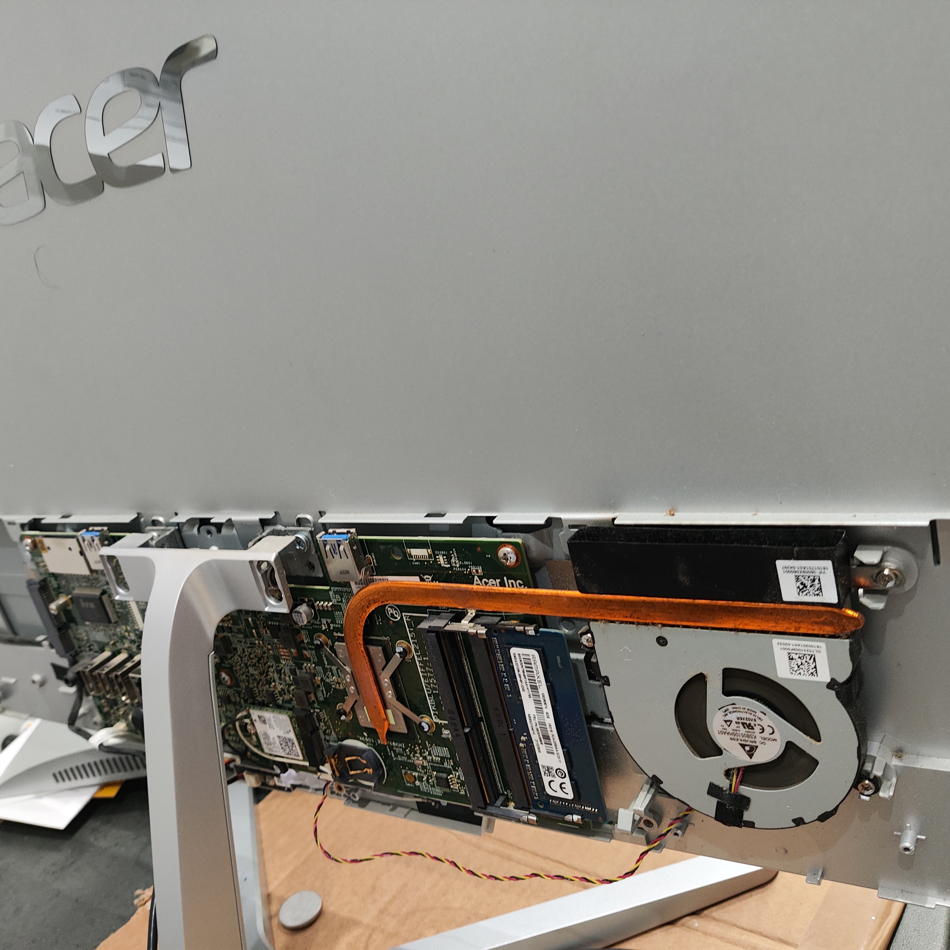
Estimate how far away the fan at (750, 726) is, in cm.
24.1
